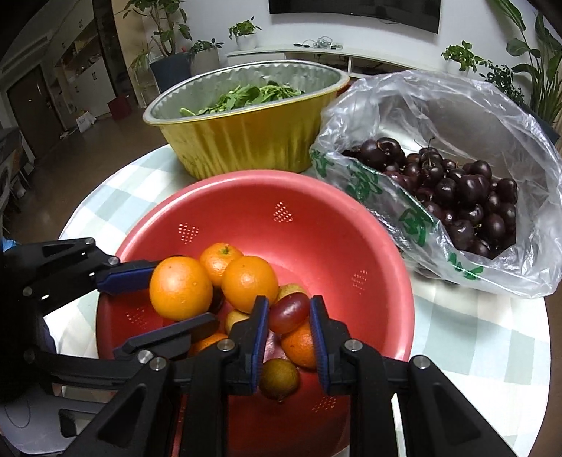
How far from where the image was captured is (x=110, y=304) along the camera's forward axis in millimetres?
114

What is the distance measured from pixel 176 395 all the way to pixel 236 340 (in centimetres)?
3.4

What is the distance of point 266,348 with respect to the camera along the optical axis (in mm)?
139

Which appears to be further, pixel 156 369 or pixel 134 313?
pixel 134 313

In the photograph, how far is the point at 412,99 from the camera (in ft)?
0.56

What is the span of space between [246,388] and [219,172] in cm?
19.8

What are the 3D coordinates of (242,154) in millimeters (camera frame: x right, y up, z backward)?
(-35, 68, -201)

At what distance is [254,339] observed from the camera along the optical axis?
0.08 m

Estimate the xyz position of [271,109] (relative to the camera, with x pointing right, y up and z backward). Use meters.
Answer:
(-0.008, 0.094, -0.163)

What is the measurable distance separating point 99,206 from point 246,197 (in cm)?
26.7

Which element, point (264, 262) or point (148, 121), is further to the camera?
point (148, 121)

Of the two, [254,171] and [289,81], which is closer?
[254,171]

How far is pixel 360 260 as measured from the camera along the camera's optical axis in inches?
5.28

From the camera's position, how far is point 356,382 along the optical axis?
60mm

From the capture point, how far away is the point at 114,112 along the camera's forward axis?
6.677 ft

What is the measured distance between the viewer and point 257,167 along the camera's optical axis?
0.22 meters

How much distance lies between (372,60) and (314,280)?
1.72 m

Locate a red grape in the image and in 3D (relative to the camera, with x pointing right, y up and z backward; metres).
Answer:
[289,311], at (0.004, -0.044, -0.114)
